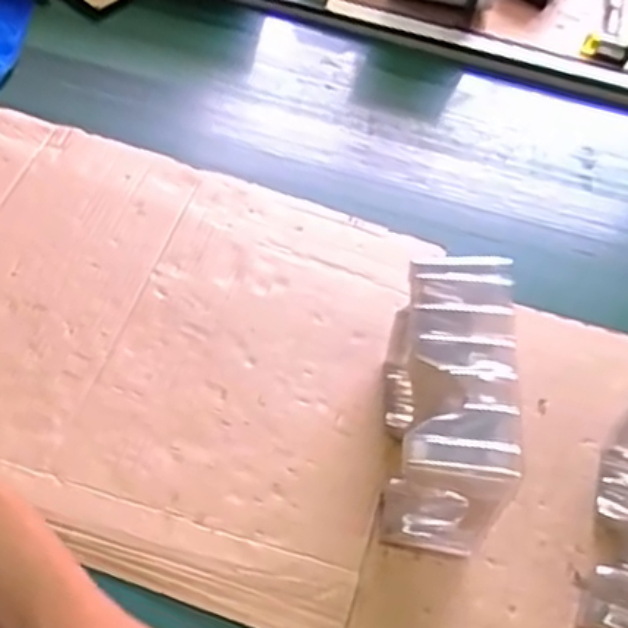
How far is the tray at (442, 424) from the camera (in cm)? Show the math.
Opposite edges: (457, 257), (450, 554)
Real size ~ 21.4 cm
Apparent size = sqrt((457 - 450)**2 + (554 - 257)**2) = 297 px
Focal length ~ 860 px
Depth = focal length * real size / apparent size = 860 * 21.4 / 297 = 62.0 cm
